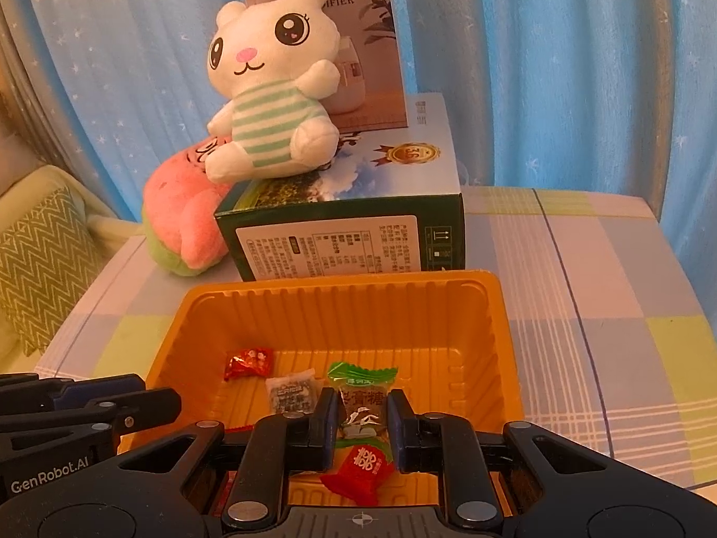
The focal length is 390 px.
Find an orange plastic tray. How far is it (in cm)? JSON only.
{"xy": [342, 294], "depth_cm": 31.6}
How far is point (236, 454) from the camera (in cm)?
8.4
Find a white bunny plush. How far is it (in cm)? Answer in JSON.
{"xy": [274, 90], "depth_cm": 26.5}
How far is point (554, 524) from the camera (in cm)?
5.0
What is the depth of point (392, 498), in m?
0.251
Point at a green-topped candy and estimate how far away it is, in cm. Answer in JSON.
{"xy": [363, 398], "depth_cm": 13.4}
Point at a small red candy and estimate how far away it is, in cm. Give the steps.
Pixel: (248, 363)
Endpoints: (225, 365), (273, 362)
Size in pixels = sqrt((273 - 225)**2 + (365 - 362)**2) = 48 px
Physical size ~ 4.4 cm
Distance = focal length * physical size / size in pixels = 390 * 4.4 / 48 = 35.8 cm
